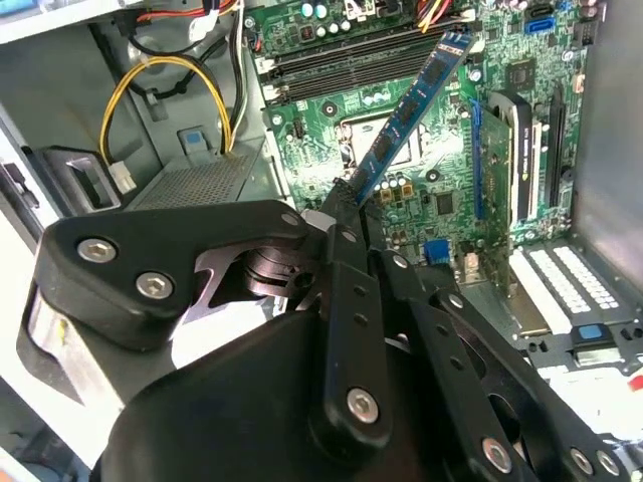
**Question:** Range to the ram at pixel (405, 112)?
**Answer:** about 152 millimetres

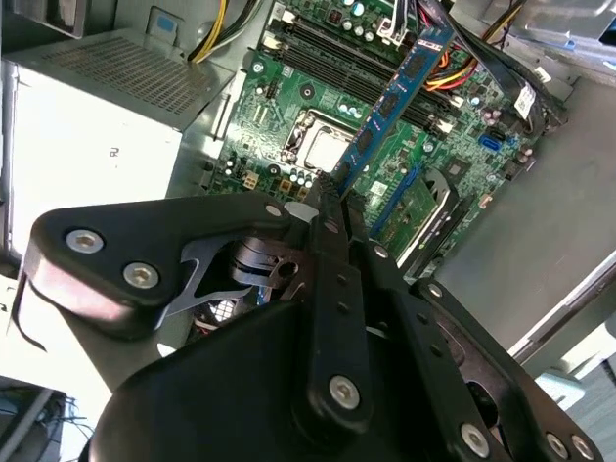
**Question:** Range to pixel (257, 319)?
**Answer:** about 79 millimetres

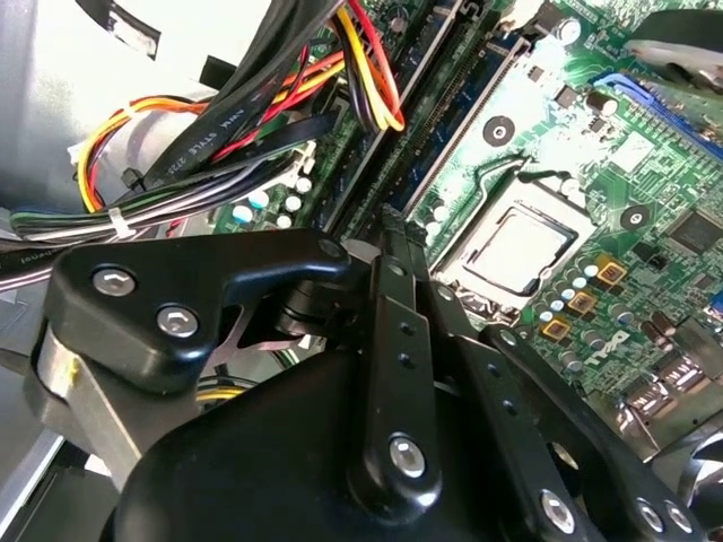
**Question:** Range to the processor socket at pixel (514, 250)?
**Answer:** about 191 millimetres

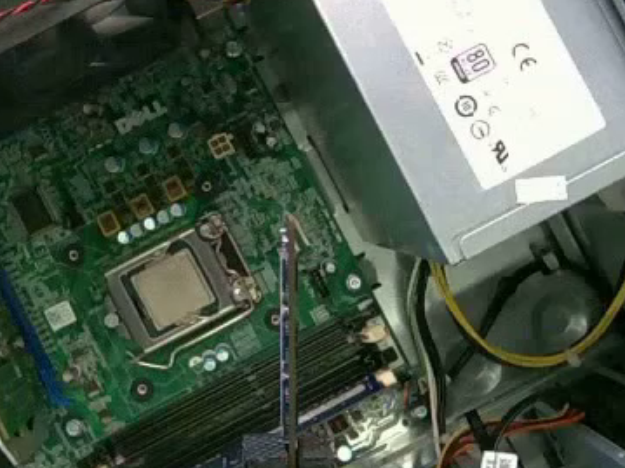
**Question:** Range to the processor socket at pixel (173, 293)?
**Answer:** about 336 millimetres

